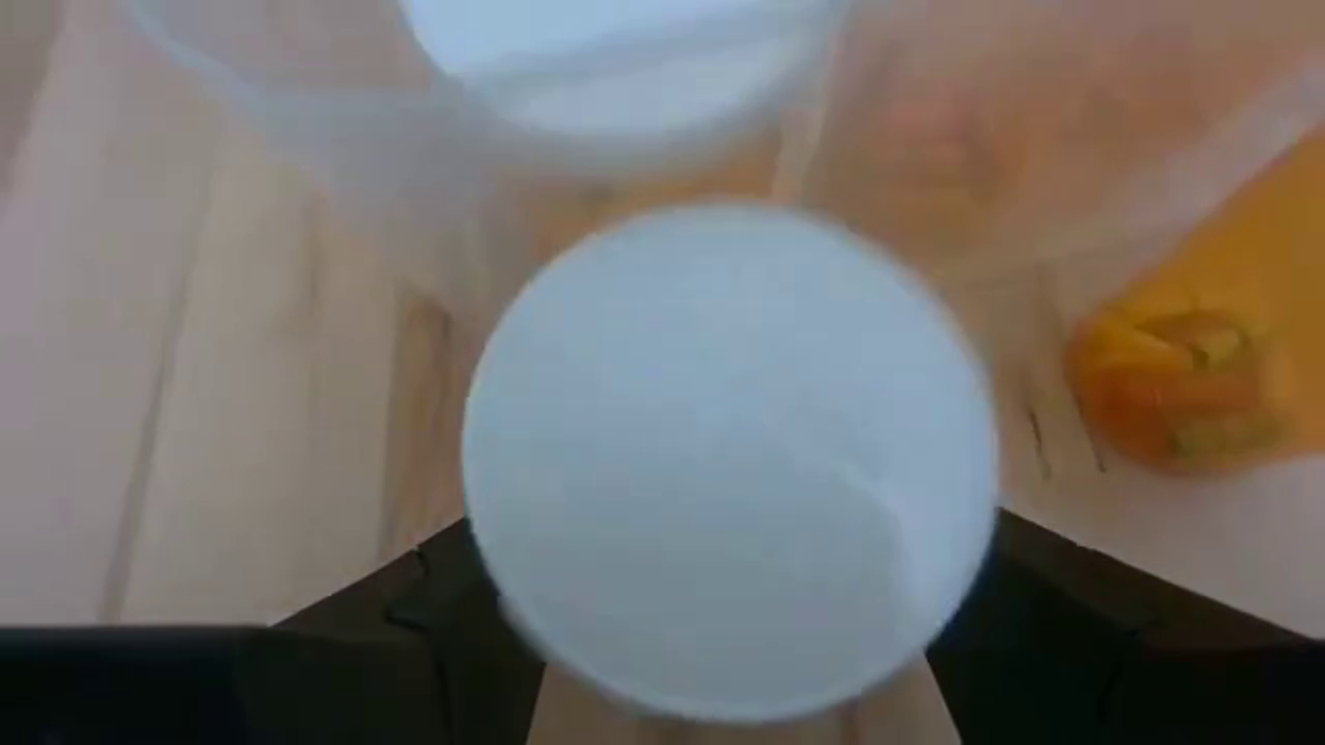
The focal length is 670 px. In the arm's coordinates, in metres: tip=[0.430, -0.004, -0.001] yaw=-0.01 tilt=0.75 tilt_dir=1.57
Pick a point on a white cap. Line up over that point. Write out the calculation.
White cap: at (733, 441)
Where the gripper would land: (728, 489)
Offset right in the image ≈ -0.004 m
Offset up in the image ≈ -0.006 m, after correcting for the viewing angle (in raw pixels, the point is above the landing spot)
Image right, in the arm's axes = (cos(yaw), sin(yaw)) = (cos(-0.01), sin(-0.01)) = (1.000, -0.010)
Image up, in the arm's axes = (-sin(yaw), cos(yaw)) = (0.010, 1.000)
Move = offset right × image right + offset up × image up = -0.004 × (1.000, -0.010) + (-0.006) × (0.010, 1.000) = (-0.004, -0.006) m
Goal = tip + move = (0.430, -0.004) + (-0.004, -0.006) = (0.426, -0.010) m
Length of the move = √((-0.004)² + (-0.006)²) = 0.007 m
Already lined up (within 0.02 m)? 0.007 < 0.02, so yes
